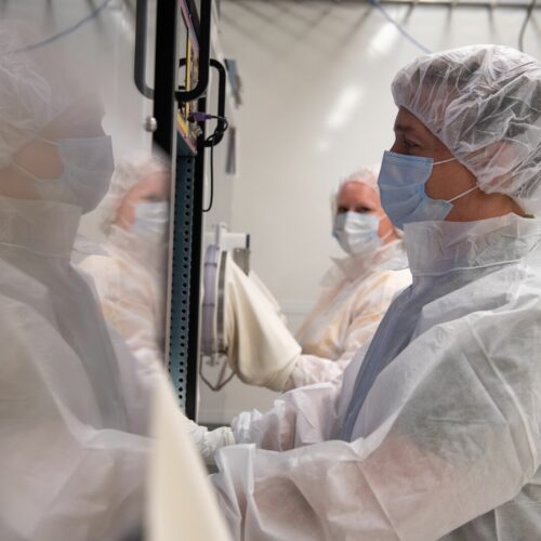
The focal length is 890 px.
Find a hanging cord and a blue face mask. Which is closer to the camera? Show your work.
Hanging cord: pixel (211, 144), depth ≈ 166.2 cm
Blue face mask: pixel (411, 189), depth ≈ 134.7 cm
Compare the depths: 134.7 < 166.2
Answer: blue face mask
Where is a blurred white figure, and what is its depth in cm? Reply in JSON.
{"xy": [353, 282], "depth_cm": 236.9}
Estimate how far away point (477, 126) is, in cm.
127.5
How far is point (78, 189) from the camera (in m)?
0.95
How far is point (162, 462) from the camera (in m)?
0.66
